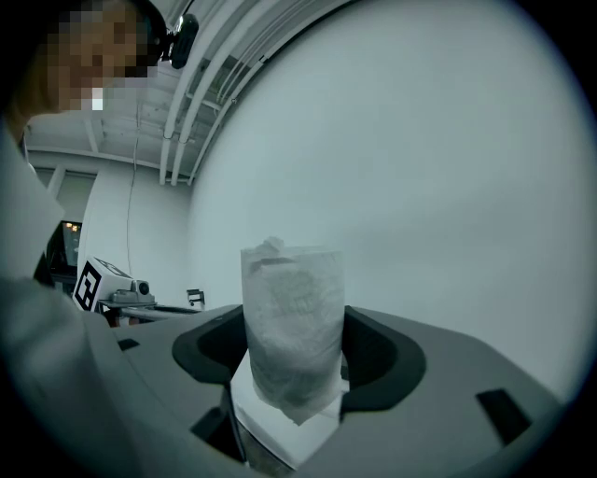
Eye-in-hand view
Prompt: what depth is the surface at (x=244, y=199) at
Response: Roughly 0.510 metres.

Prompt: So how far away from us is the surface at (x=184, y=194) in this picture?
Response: Roughly 1.925 metres.

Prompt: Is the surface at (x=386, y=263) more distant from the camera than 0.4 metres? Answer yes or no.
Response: no

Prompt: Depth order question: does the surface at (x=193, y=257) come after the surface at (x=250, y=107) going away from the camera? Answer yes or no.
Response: yes

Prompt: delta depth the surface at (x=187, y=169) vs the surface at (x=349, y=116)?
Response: It's 1.641 metres farther away.

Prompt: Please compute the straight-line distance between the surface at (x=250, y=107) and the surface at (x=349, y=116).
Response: Roughly 0.820 metres in a straight line.

